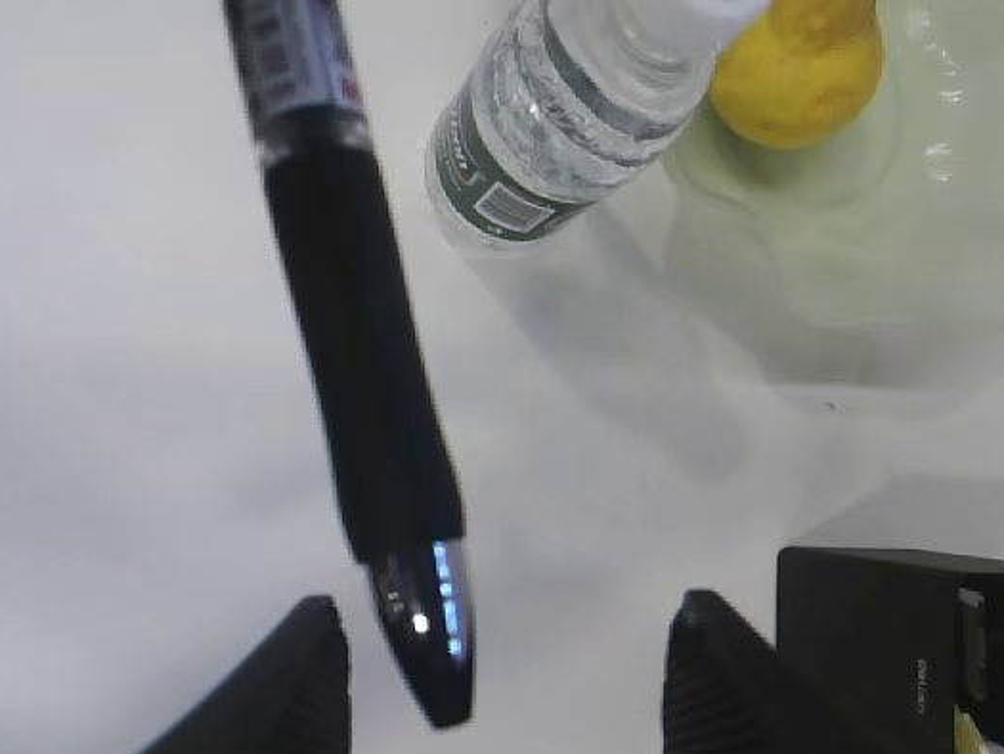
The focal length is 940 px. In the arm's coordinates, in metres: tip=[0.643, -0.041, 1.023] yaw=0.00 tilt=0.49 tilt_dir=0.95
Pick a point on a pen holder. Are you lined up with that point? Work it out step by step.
Pen holder: pixel (949, 642)
Spot straight below the gripper: (306, 471)
Error right in the image ≈ 0.189 m
Error up in the image ≈ -0.052 m
Image right, in the arm's axes = (cos(yaw), sin(yaw)) = (cos(0.00), sin(0.00)) = (1.000, 0.000)
Image up, in the arm's axes = (-sin(yaw), cos(yaw)) = (0.000, 1.000)
Move = error right * image right + error up * image up = 0.189 * (1.000, 0.000) + (-0.052) * (0.000, 1.000) = (0.189, -0.052) m
Target = tip + move = (0.643, -0.041) + (0.189, -0.052) = (0.832, -0.093) m
Distance to move = sqrt(0.189^2 + (-0.052)^2) = 0.196 m
Lined up (within 0.02 m)? 0.196 >= 0.02, so no
